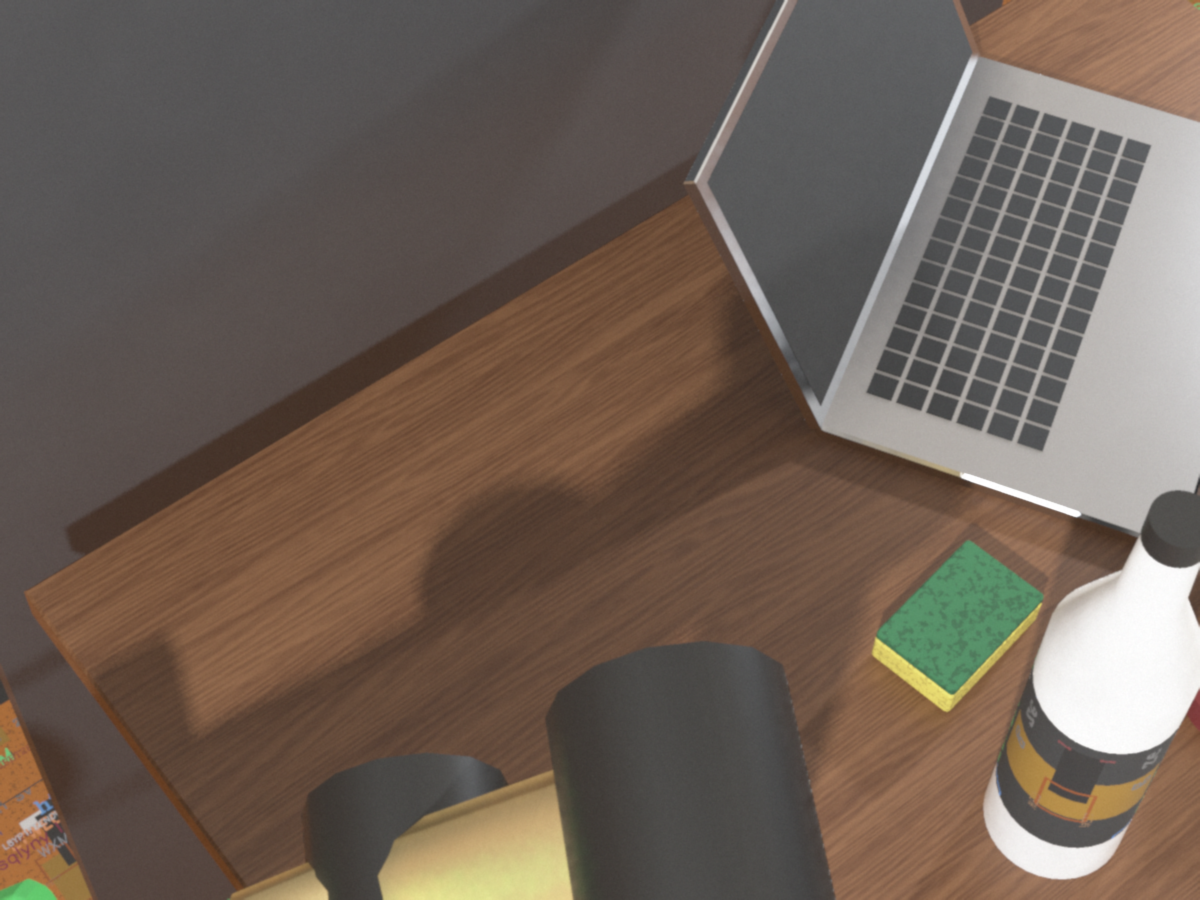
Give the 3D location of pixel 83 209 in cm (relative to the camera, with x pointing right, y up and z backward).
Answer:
(-28.4, 13.2, -124.4)

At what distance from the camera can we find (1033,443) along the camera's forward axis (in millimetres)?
1353

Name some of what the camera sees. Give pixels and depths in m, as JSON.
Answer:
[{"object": "laptop", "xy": [964, 258], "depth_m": 1.432}, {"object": "bottle", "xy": [1101, 703], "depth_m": 1.057}]

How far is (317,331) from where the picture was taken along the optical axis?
1473 millimetres

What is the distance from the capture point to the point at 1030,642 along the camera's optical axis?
1292 mm

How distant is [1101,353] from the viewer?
54.86 inches

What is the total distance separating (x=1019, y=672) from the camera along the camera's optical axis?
128.1 cm

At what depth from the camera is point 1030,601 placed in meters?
1.277

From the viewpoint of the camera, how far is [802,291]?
1.331 metres

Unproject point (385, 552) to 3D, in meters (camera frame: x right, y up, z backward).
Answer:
(-0.125, -0.060, -1.316)

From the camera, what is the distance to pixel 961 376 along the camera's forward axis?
1.380 m

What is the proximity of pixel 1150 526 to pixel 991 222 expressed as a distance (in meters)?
0.500

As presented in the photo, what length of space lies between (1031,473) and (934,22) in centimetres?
32.0

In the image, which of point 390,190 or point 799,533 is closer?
point 799,533

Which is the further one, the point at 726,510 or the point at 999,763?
the point at 726,510

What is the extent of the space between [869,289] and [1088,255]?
0.148 metres

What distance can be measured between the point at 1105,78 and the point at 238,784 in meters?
0.759

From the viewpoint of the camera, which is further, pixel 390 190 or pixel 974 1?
pixel 974 1
